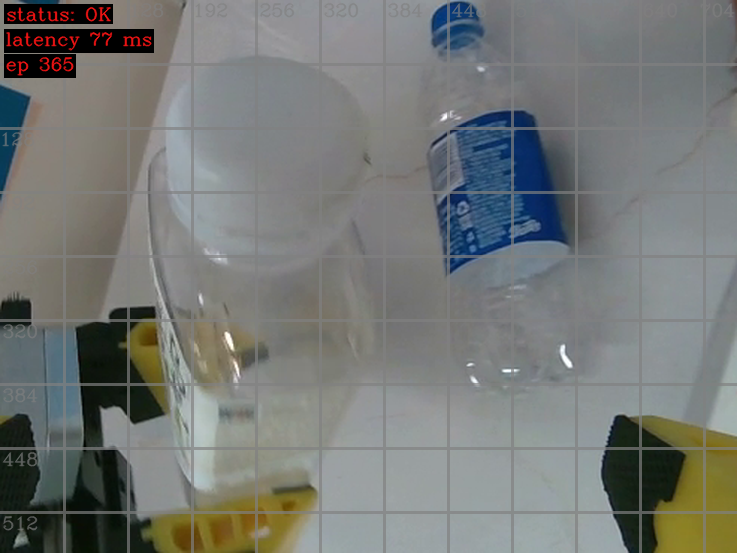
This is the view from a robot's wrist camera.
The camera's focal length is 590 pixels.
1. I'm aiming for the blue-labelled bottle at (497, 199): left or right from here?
right
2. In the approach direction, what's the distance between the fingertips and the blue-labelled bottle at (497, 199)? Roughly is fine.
20 cm
